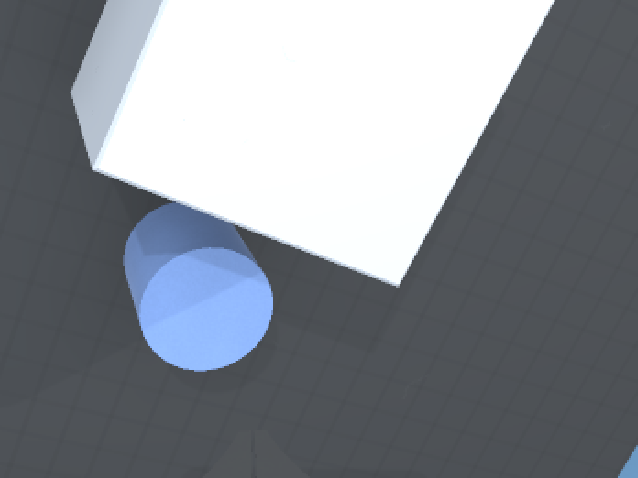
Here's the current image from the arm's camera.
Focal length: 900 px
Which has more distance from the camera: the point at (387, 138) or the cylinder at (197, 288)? cylinder at (197, 288)
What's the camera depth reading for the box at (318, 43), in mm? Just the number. 177
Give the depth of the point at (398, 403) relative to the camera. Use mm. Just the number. 307
